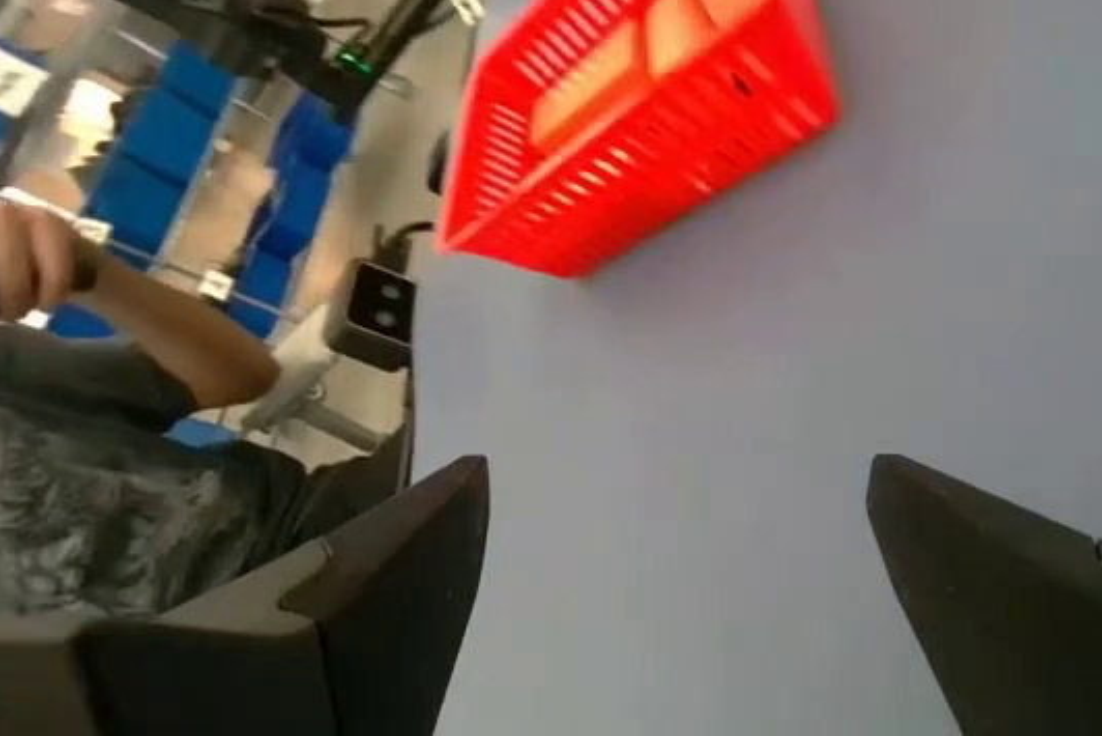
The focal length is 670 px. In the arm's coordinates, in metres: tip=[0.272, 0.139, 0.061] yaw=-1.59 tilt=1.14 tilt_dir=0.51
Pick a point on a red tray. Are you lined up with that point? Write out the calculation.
Red tray: at (549, 214)
Where the gripper would land, going straight down: (884, 553)
Error right in the picture ≈ -0.070 m
Error up in the picture ≈ 0.121 m
Picture right, in the arm's axes = (cos(yaw), sin(yaw)) = (cos(-1.59), sin(-1.59)) = (-0.019, -1.000)
Picture up, in the arm's axes = (-sin(yaw), cos(yaw)) = (1.000, -0.019)
Move = error right * picture right + error up * picture up = -0.070 * (-0.019, -1.000) + 0.121 * (1.000, -0.019) = (0.122, 0.068) m
Goal = tip + move = (0.272, 0.139) + (0.122, 0.068) = (0.394, 0.207) m
Distance to move = sqrt(0.122^2 + 0.068^2) = 0.140 m
Lined up (within 0.02 m)? 0.140 >= 0.02, so no
